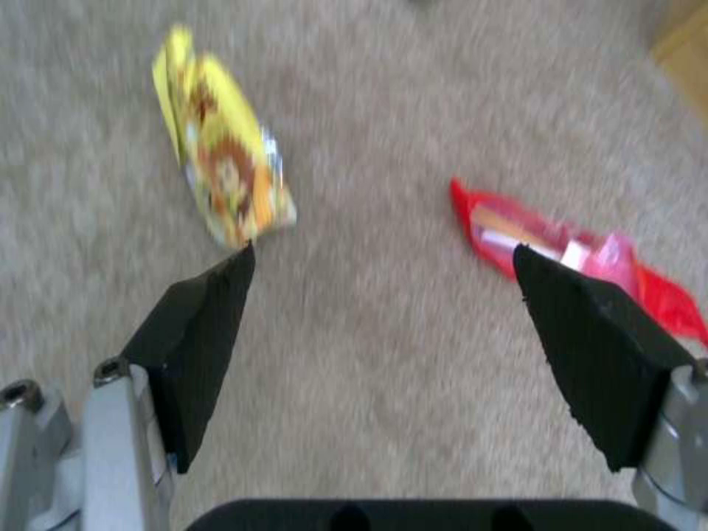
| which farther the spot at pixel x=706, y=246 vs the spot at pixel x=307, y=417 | The spot at pixel x=706, y=246 |
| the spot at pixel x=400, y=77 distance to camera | 0.321 metres |
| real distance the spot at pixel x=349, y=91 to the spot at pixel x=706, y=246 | 0.409 metres |
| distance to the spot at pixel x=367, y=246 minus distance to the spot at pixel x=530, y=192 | -0.062 metres |
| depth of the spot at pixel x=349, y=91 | 0.302 metres |
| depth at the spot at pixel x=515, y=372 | 0.279 metres |
